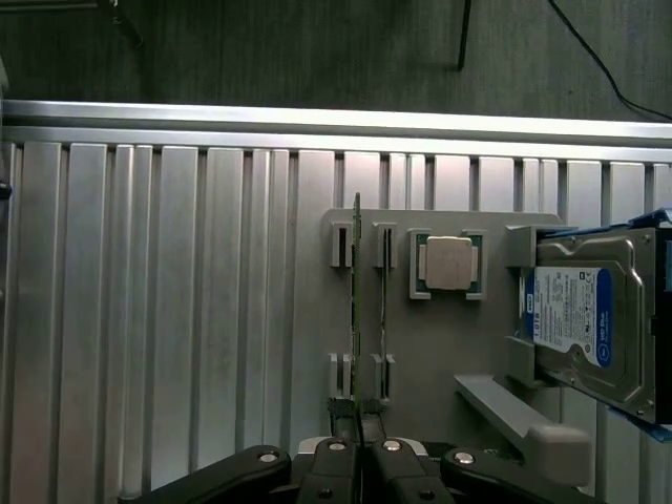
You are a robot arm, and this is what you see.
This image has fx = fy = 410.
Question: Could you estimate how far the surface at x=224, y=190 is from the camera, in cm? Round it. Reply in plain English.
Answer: About 36 cm from the camera.

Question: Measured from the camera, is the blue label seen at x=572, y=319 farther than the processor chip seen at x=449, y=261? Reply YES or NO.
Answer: NO

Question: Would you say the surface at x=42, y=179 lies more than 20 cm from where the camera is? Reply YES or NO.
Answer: YES

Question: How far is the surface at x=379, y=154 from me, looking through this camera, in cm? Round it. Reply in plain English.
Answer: It's 36 cm away.

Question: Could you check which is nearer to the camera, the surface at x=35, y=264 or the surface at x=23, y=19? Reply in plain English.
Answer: That's the surface at x=35, y=264.

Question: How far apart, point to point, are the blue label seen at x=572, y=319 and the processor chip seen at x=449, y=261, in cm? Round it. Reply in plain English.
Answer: approx 10 cm

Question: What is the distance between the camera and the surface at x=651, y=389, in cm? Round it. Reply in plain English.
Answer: 21 cm.

